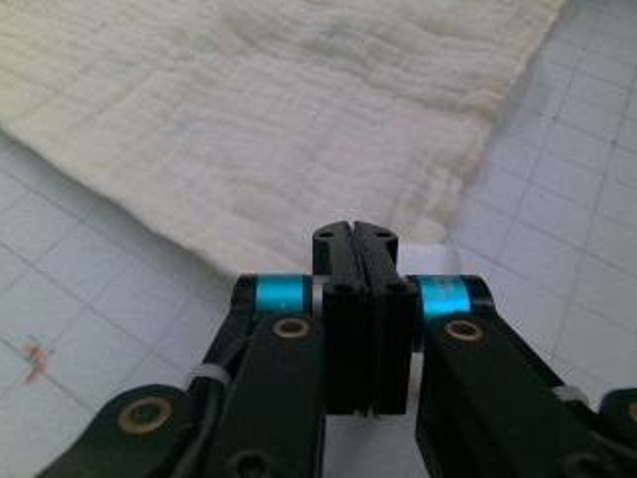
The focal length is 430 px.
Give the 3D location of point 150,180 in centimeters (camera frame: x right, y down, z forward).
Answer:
(-5.8, -2.0, 14.8)

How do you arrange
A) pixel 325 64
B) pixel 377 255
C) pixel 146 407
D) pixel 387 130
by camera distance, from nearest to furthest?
pixel 146 407 → pixel 377 255 → pixel 387 130 → pixel 325 64

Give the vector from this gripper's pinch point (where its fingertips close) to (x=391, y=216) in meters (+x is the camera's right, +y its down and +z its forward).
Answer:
(0.017, -0.015, 0.032)

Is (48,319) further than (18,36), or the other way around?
(18,36)

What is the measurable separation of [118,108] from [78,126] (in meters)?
0.016

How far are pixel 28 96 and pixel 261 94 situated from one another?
92 millimetres

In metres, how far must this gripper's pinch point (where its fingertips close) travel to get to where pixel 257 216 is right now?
0.043

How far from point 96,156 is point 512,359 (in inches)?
5.81

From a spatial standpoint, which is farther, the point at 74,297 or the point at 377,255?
the point at 74,297

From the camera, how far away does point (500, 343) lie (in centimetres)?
6.8

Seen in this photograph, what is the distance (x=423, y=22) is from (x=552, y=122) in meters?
0.080

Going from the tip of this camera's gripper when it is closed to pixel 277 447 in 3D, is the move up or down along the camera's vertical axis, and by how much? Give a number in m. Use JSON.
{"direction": "down", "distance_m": 0.016}

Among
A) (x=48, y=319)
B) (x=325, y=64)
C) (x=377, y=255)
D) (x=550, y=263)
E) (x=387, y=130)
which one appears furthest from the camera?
(x=325, y=64)

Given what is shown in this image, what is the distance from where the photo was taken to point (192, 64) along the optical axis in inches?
7.22

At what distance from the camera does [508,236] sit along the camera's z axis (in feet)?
0.478

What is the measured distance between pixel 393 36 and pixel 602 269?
0.442ft

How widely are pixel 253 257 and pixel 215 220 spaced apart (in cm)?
1.9

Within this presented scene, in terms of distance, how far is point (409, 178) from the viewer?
0.156m

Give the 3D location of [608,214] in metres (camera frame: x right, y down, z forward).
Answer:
(0.102, -0.009, 0.154)

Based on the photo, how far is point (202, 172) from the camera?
152mm

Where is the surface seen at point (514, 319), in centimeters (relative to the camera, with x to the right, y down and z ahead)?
(5.8, 2.4, 12.9)

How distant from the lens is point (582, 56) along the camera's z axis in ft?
0.671

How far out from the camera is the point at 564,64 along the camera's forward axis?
0.200m

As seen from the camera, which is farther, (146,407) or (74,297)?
(74,297)

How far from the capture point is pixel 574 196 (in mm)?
157

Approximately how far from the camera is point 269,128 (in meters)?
0.166

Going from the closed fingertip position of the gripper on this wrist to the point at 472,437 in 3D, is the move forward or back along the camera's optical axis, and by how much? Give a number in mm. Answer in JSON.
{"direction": "back", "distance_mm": 56}
